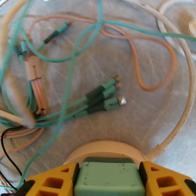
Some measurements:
Q1. Compute the distance between the fingertips and the green plug at (106, 182). Answer in mm.
A1. 24 mm

